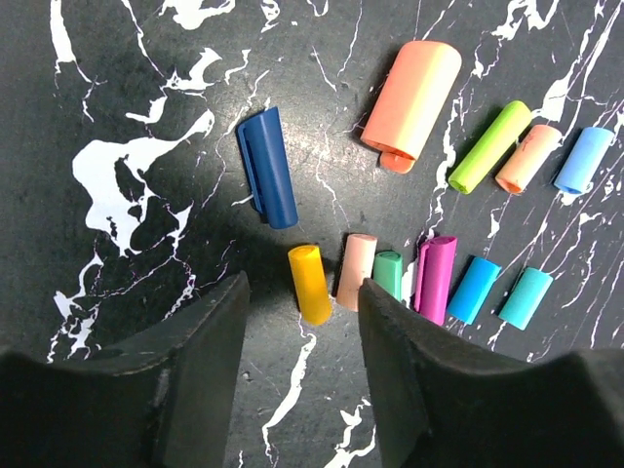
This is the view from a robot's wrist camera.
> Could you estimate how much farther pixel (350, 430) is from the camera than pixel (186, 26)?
6.6 centimeters
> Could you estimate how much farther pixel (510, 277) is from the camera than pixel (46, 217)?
6.8 centimeters
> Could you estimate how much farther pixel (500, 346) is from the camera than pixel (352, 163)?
5.2 centimeters
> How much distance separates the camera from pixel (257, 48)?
13.0 centimeters
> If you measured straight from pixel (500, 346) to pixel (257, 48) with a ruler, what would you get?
18.7 centimeters
